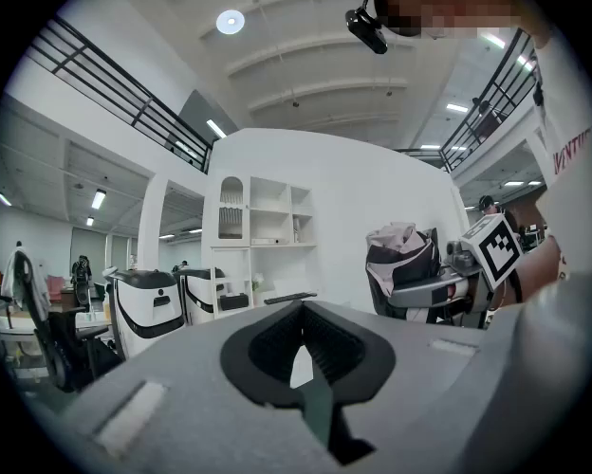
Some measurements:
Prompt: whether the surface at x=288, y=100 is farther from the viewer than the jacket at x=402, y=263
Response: yes

